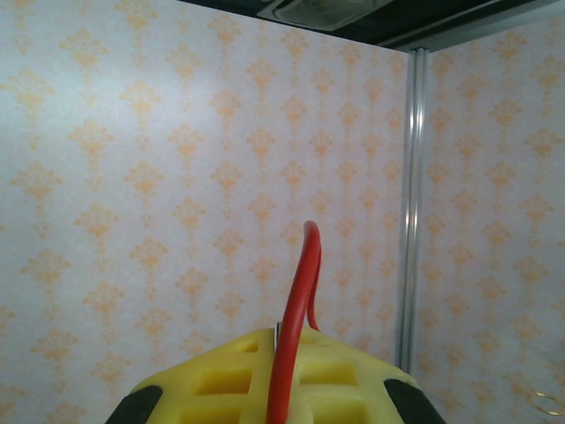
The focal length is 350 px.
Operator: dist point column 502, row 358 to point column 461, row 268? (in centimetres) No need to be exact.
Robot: 20
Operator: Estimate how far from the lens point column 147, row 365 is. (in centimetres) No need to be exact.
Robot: 60
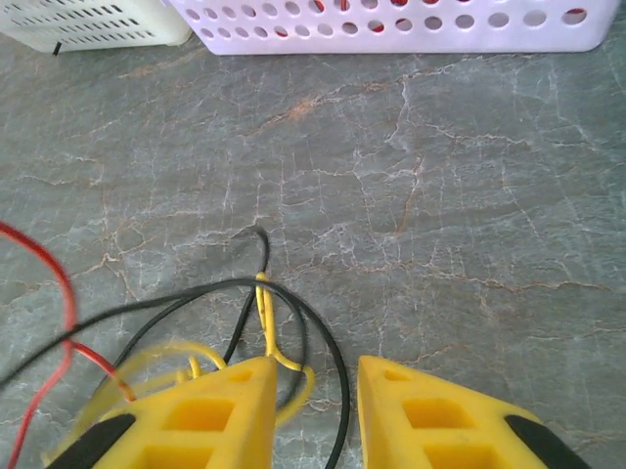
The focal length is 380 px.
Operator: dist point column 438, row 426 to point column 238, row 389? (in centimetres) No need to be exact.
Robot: 4
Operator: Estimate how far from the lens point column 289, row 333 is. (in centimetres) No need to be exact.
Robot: 18
